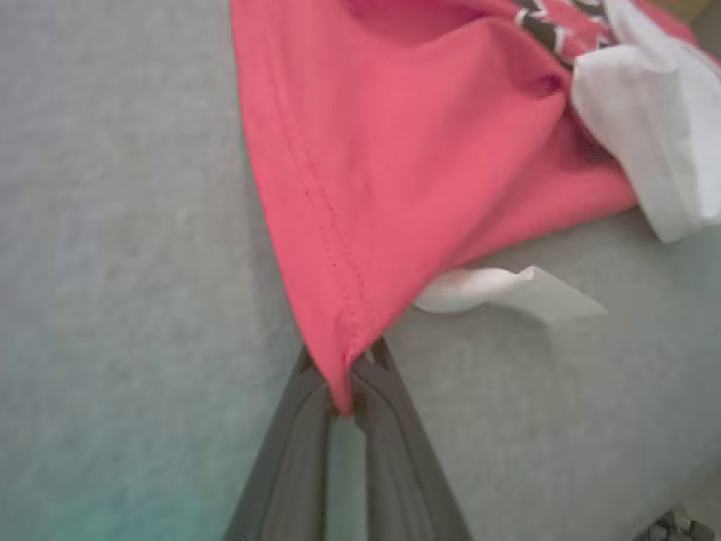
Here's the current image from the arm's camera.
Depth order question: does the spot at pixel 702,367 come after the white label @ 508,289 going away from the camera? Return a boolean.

True

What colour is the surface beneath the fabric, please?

Grey, with a greenish tint

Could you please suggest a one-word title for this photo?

Gripping

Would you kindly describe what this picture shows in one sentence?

A gripper's two dark jaws are at the corner of a piece of pinkish-red stitched fabric, with white pieces of material beside it, on a grey surface.

